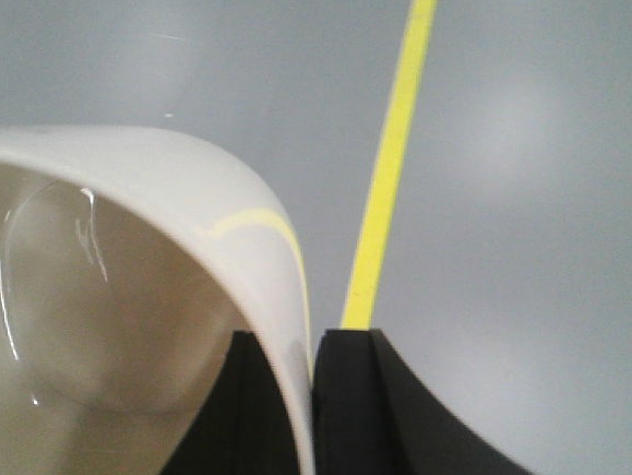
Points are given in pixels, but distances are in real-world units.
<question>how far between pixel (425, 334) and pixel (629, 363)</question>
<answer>390 mm.</answer>
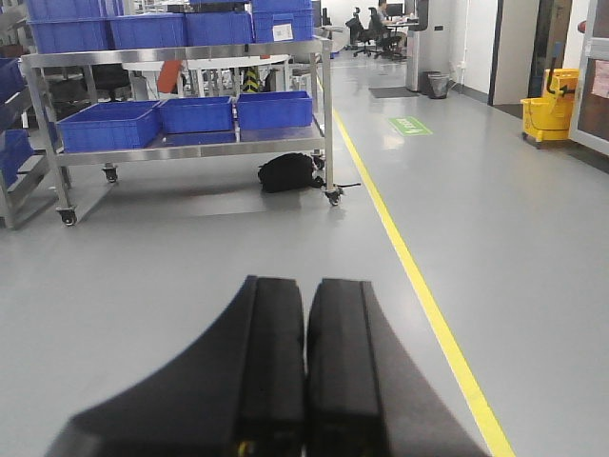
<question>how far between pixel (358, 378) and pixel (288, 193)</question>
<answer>2704 mm.</answer>
